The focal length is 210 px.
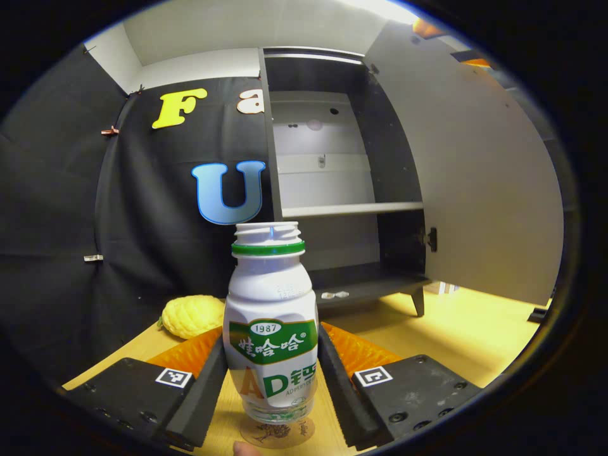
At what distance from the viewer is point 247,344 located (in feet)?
0.29

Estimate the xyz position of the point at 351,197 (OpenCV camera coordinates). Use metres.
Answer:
(0.168, -0.121, 0.692)

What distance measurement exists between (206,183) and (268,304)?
31.68 inches

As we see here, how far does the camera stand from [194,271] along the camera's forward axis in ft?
2.41

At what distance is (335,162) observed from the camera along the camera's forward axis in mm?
682

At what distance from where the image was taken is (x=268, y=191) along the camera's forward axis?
0.81m

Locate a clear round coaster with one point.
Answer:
[277,434]

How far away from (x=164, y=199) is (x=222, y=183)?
272 millimetres

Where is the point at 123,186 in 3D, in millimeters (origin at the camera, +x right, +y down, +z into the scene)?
(-811, -226, 631)

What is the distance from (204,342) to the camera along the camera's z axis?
10.2 centimetres

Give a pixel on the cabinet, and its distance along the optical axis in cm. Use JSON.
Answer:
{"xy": [349, 209], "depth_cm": 38.6}

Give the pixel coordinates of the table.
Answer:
(470,329)

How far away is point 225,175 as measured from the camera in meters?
0.78

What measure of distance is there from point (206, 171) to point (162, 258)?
466 millimetres

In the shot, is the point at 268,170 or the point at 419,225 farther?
the point at 268,170

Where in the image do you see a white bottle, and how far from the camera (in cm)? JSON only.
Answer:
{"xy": [270, 291], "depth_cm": 9.5}

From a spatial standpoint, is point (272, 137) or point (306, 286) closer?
point (306, 286)

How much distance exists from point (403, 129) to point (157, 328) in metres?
0.94

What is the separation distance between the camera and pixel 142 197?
25.76 inches

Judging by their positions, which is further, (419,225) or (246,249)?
(419,225)

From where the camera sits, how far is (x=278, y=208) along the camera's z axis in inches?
14.22
